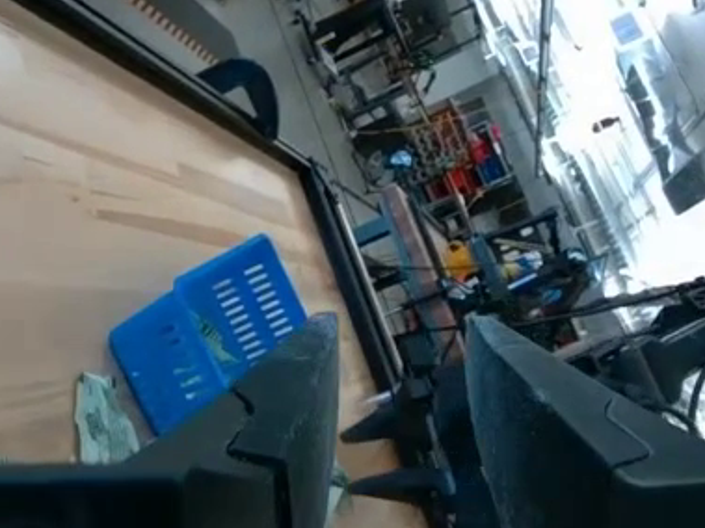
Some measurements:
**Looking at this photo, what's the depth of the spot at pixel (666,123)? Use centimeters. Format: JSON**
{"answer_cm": 414.3}

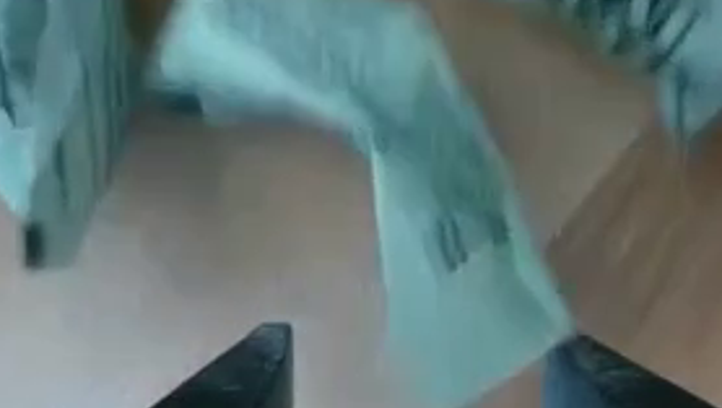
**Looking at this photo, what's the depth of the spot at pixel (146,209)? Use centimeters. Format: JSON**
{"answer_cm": 10.8}

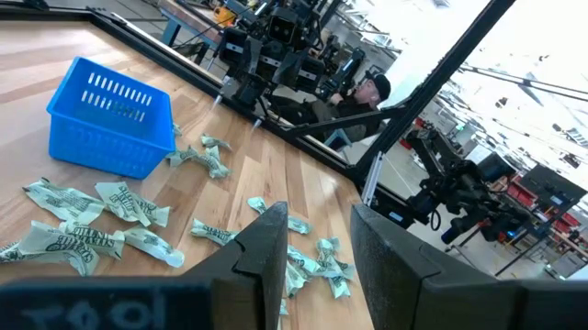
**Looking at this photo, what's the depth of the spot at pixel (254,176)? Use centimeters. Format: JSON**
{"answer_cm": 50.7}

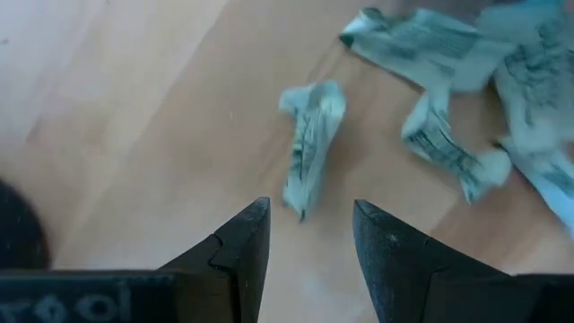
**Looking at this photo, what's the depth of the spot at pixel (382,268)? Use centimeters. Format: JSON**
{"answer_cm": 8.6}

